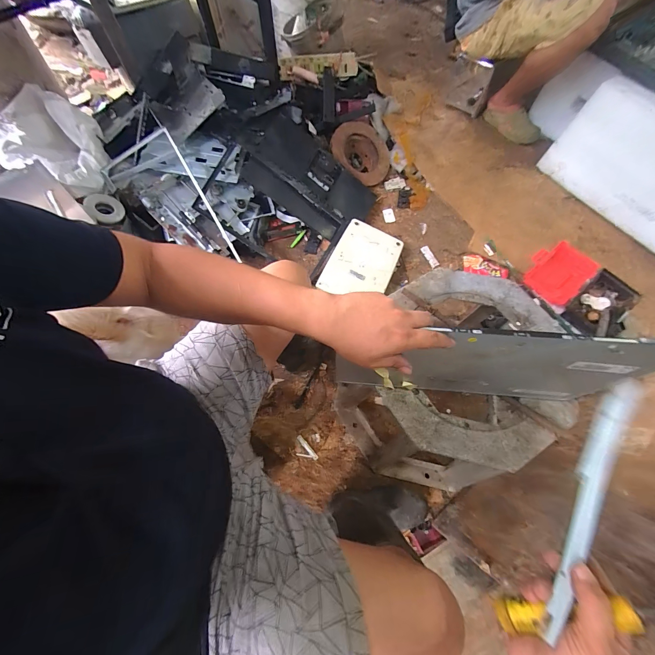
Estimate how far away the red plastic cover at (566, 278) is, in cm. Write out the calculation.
Edges: (577, 249), (540, 298)
Real size ≈ 18.2 cm
Size in the image = sqrt((577 - 540)^2 + (298 - 249)^2) = 61 px
Focal length ≈ 300 px
Distance from the camera = focal length * real size / size in the image = 300 * 18.2 / 61 = 89.5 cm
